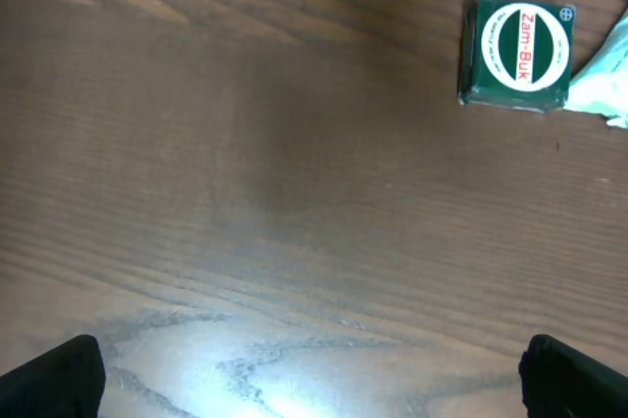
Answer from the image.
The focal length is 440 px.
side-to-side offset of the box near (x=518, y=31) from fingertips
right: 0.127 m
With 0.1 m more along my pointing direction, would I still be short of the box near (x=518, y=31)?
yep
